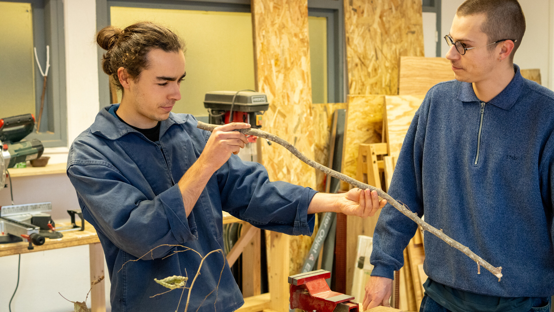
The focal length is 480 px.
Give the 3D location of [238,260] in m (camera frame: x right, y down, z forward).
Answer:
(-0.29, 0.80, 3.67)

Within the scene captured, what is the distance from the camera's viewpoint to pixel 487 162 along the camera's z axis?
1412mm

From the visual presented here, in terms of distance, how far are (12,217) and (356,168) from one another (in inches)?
95.5

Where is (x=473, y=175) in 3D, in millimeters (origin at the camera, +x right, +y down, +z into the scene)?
(583, 57, 1419)

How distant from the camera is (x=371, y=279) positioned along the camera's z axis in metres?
1.55

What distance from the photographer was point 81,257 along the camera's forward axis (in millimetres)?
3408

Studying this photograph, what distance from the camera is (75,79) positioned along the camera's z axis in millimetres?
3141

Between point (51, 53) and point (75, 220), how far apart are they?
1.13 meters

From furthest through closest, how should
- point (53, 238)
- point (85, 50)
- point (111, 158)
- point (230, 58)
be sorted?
point (230, 58) > point (85, 50) > point (53, 238) > point (111, 158)

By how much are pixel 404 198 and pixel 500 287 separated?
0.39 metres

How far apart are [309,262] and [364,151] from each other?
0.96 m

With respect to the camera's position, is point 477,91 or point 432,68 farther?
point 432,68

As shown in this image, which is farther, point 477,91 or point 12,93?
point 12,93

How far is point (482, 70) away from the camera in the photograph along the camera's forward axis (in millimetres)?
1439

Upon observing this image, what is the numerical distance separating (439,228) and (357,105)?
2384mm

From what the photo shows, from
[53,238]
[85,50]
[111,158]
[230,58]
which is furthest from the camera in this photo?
[230,58]

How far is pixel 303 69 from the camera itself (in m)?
3.75

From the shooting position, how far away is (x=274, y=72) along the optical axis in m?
3.59

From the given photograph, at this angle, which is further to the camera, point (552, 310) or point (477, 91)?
point (552, 310)

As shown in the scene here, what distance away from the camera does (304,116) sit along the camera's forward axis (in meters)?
3.79

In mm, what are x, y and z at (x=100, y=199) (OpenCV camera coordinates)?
(-464, 115, 1258)

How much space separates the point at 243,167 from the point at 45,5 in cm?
232

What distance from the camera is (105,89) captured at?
3.23 m
